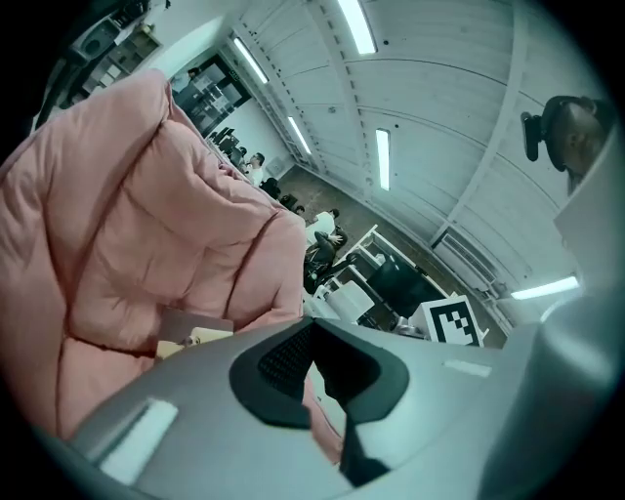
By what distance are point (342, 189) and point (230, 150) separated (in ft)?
10.987

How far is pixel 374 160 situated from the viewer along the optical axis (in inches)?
109.41

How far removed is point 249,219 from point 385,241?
9.790ft

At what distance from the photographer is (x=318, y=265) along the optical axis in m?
1.806

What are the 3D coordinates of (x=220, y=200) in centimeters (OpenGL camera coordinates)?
(-21.0, 10.8, -29.9)

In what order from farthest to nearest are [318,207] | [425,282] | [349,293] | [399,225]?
[318,207], [399,225], [425,282], [349,293]

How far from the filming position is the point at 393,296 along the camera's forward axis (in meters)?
2.295

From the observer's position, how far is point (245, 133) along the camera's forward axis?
3.793 meters

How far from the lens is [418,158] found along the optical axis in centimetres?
186.3

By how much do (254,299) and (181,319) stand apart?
185 mm

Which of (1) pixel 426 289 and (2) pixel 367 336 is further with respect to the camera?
(1) pixel 426 289

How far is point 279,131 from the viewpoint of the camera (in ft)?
13.835

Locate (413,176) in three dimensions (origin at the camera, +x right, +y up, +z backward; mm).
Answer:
(1871, 1320, -2247)

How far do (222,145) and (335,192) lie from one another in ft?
11.308

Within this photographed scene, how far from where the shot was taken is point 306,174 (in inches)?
208.71

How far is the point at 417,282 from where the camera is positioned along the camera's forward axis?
7.234ft

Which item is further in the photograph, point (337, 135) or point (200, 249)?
point (337, 135)

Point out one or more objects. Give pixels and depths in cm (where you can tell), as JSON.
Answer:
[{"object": "cushion", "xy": [147, 226]}, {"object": "book", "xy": [192, 325], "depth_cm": 24.8}]
